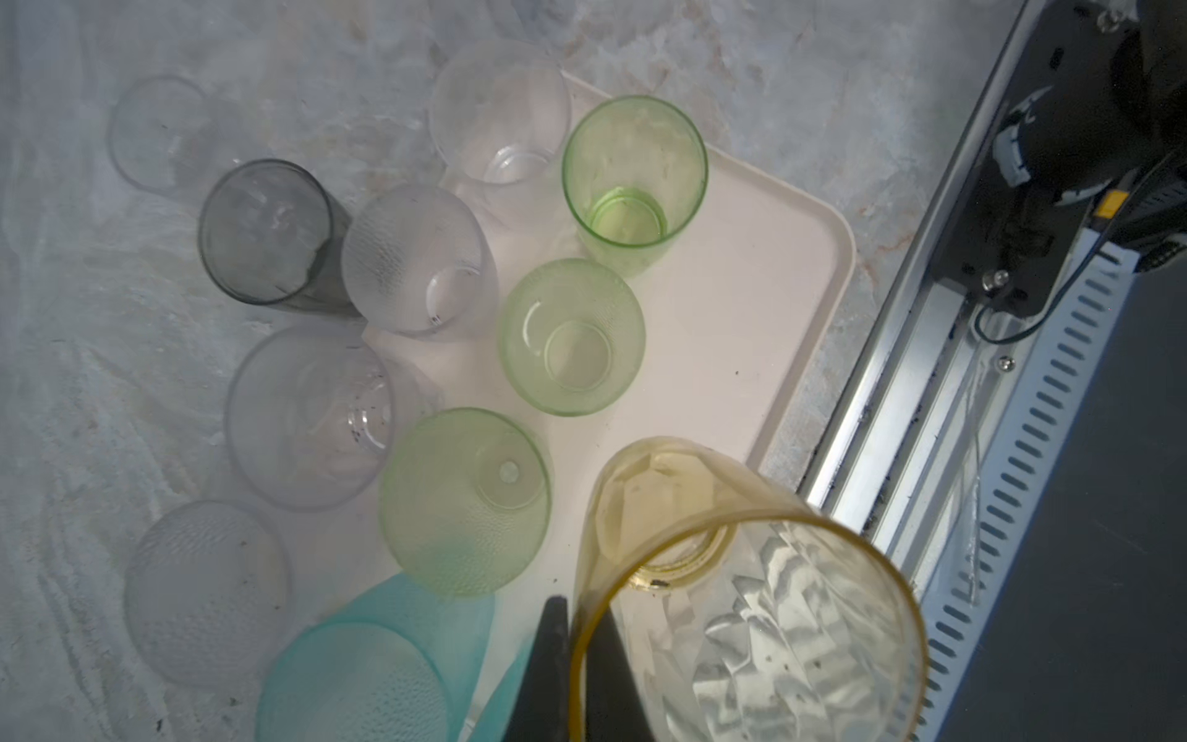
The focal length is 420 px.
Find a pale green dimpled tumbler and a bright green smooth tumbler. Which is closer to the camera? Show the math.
Pale green dimpled tumbler: pixel (570, 323), depth ≈ 20.7 cm
Bright green smooth tumbler: pixel (632, 199), depth ≈ 28.7 cm
Depths: 20.7 < 28.7
Closer: pale green dimpled tumbler
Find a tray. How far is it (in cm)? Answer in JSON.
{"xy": [739, 297], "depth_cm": 28.2}
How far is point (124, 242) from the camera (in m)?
0.31
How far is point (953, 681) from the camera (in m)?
0.26
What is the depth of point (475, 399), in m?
0.29
